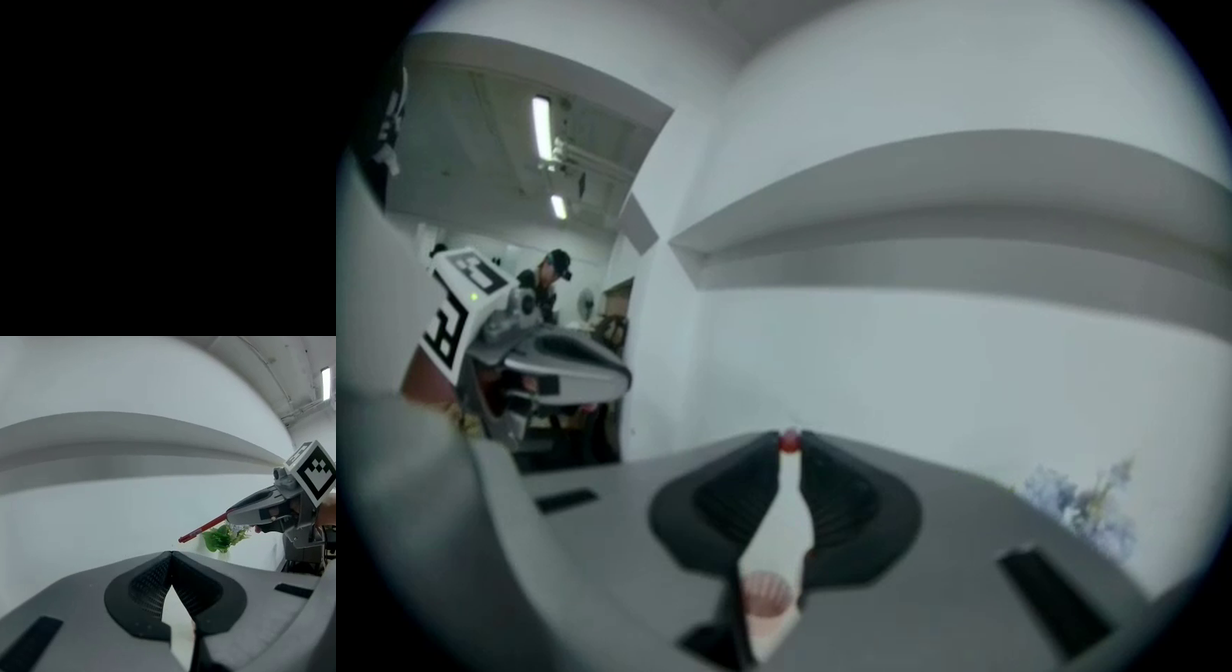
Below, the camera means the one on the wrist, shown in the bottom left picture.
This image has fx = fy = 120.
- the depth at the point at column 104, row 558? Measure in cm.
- Looks like 35.8 cm.
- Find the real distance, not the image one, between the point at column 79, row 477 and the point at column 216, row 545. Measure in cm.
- Just about 55.6 cm.
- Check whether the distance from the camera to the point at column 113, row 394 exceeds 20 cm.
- yes
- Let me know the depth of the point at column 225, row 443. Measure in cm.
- Roughly 53.9 cm from the viewpoint.
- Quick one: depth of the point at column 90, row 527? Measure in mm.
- Around 350 mm.
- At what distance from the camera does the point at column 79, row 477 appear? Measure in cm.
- About 34.5 cm from the camera.
